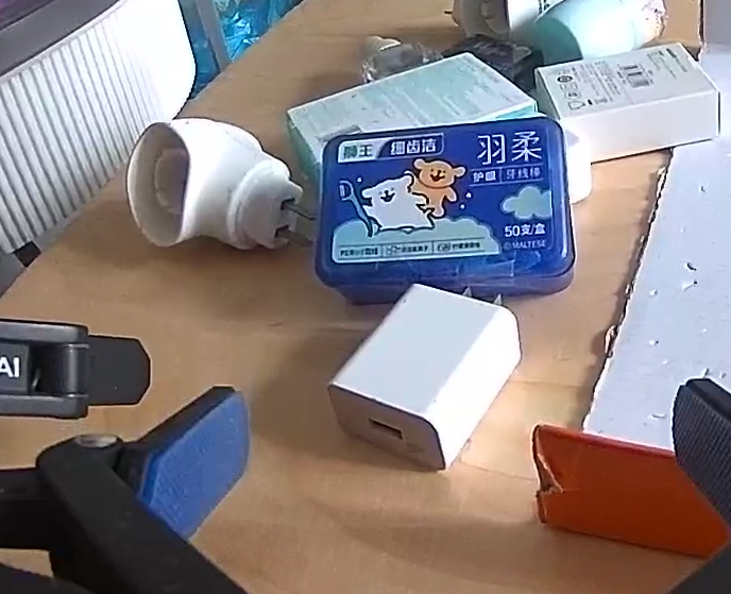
**Question:** Let me know the depth of the white charger @ (x=425, y=388). Report lengths in inches. Leave out the unit.
**Answer:** 9.2

**Question:** what is distance of the white carton @ (x=627, y=96) to the camera
Report lengths in inches. Leave out the unit.
**Answer:** 13.2

**Question:** How far is the teal carton @ (x=407, y=104) located from the blue floss case @ (x=446, y=213)? Report lengths in inches. Leave out the unit.
**Answer:** 4.0

**Question:** Estimate the distance that separates the surface at (x=28, y=18) and the white charger @ (x=425, y=388). Report lengths in inches. Leave out the unit.
**Answer:** 19.7

**Question:** Estimate the true distance between the surface at (x=571, y=112) and the surface at (x=164, y=249). Report lengths in inches. Leave out the unit.
**Answer:** 7.8

**Question:** How far is the teal carton @ (x=407, y=104) from me, looking through this camera? Report lengths in inches. Leave out the unit.
**Answer:** 14.1

**Question:** Which is nearer in depth, the blue floss case @ (x=446, y=213) or the surface at (x=28, y=18)?
**Answer:** blue floss case @ (x=446, y=213)

**Question:** What's the z-distance of the surface at (x=164, y=249) from the camera? Report lengths in inches. Leave out the unit.
**Answer:** 14.5

